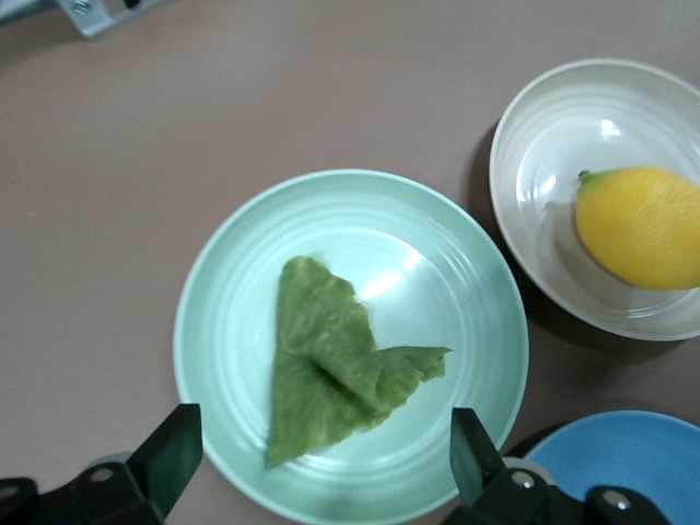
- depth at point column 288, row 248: 263mm
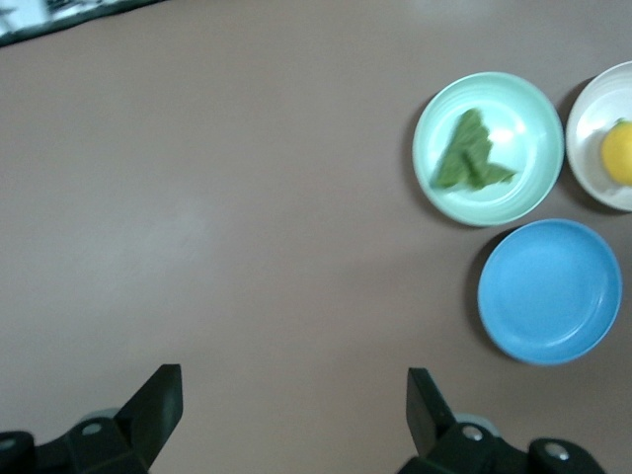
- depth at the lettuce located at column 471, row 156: 497mm
